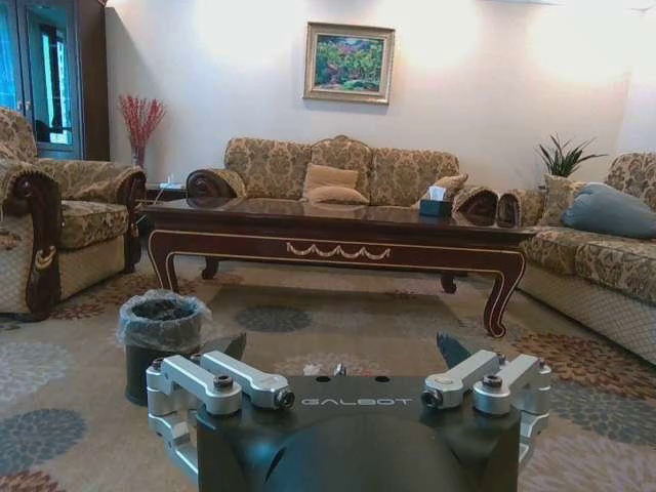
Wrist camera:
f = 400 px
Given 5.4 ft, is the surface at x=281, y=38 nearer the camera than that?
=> no
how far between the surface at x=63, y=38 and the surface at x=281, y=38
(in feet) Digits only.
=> 5.9
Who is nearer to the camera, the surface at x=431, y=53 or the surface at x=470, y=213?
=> surface at x=470, y=213
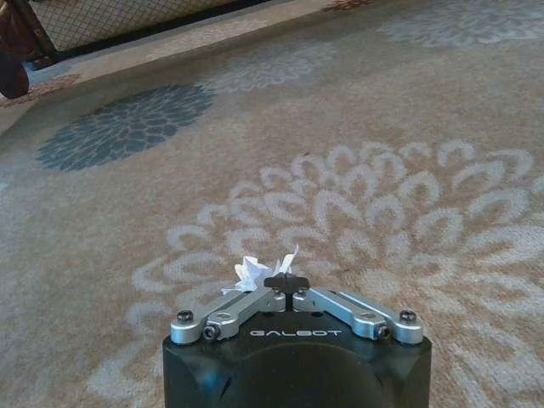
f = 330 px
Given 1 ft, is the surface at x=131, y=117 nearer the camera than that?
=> no
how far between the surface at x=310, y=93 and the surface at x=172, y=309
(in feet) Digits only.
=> 1.5
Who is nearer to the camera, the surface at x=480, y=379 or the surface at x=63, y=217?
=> surface at x=480, y=379
